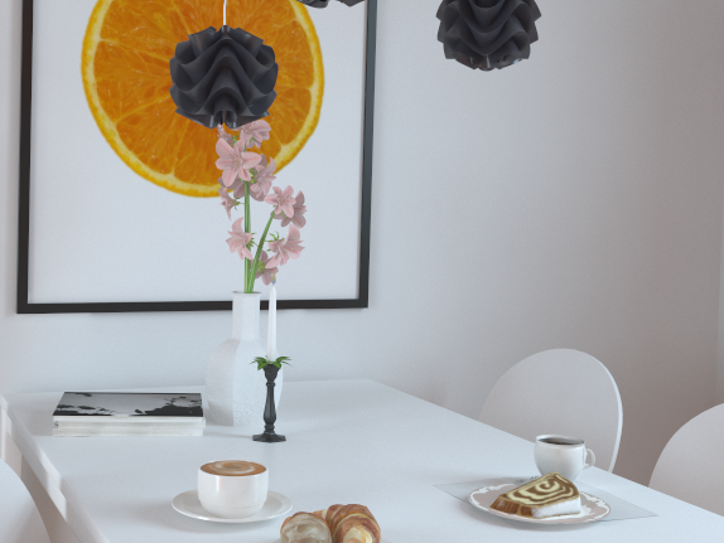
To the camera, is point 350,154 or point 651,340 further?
point 651,340

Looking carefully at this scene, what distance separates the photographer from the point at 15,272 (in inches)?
88.9

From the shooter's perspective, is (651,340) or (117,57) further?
(651,340)

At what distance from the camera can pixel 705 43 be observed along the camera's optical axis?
2985 millimetres

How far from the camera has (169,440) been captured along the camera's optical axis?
190cm

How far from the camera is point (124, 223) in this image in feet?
7.68

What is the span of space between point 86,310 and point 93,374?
142mm

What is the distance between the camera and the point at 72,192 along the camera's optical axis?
7.50ft

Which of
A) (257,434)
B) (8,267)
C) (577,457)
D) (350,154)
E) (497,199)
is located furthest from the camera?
(497,199)

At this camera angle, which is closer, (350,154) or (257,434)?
(257,434)

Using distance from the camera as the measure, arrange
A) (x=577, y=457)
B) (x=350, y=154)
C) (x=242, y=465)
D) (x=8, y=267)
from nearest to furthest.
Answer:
1. (x=242, y=465)
2. (x=577, y=457)
3. (x=8, y=267)
4. (x=350, y=154)

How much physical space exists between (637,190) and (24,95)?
1569 millimetres

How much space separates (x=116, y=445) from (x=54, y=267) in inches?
22.6

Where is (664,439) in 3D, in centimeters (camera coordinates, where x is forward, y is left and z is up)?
(303, -79, -44)

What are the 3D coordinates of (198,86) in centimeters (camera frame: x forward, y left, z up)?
(165, 24, 28)

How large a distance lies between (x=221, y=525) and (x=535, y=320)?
1520mm

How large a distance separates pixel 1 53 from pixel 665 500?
1500 millimetres

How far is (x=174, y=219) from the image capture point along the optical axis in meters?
2.39

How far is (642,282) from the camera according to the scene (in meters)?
2.96

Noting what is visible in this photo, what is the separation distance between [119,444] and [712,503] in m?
1.04

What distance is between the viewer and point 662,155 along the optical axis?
2.95m

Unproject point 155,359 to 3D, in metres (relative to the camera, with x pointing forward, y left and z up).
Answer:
(2.41, 0.45, -0.19)

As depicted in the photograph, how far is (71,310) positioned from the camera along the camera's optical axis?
230 cm
